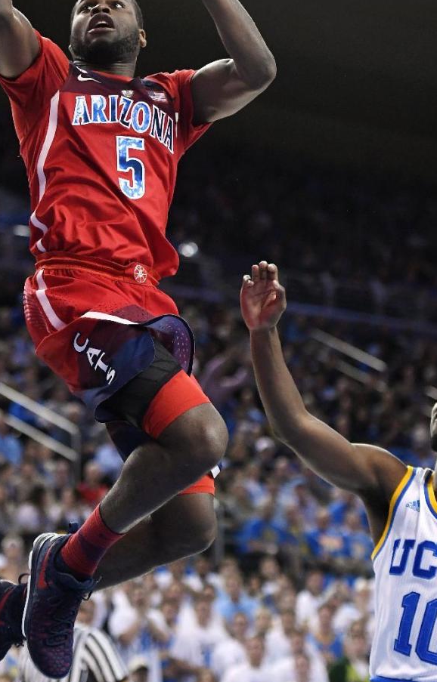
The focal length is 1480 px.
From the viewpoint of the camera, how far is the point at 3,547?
1048cm

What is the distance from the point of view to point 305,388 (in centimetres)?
1651

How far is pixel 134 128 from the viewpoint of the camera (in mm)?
4425

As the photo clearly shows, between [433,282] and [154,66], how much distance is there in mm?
5028

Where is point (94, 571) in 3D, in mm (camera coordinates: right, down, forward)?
(-344, 636, 4108)

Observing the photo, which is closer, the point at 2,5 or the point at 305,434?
the point at 2,5

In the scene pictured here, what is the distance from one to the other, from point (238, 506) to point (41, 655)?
363 inches

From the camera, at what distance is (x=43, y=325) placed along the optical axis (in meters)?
4.25

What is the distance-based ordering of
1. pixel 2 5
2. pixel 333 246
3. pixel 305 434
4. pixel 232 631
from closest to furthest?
pixel 2 5 < pixel 305 434 < pixel 232 631 < pixel 333 246

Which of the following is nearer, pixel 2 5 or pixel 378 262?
pixel 2 5

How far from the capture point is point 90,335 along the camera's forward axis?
411 centimetres

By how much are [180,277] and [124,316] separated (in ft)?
44.8

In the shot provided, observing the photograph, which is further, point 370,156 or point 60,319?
point 370,156

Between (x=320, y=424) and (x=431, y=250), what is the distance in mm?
16815

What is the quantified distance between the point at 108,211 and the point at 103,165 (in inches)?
5.6

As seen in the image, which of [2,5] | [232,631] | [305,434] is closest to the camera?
[2,5]

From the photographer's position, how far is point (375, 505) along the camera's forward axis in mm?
5016

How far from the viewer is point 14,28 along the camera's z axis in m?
4.18

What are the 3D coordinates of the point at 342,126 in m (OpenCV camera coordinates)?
(1.91, -3.29, 22.62)

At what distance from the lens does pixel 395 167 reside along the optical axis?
2301cm

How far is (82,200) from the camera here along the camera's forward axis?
430cm

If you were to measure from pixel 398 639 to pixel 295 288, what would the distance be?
14.3 meters

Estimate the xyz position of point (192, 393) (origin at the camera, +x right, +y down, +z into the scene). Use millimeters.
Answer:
(-71, 144, 4051)
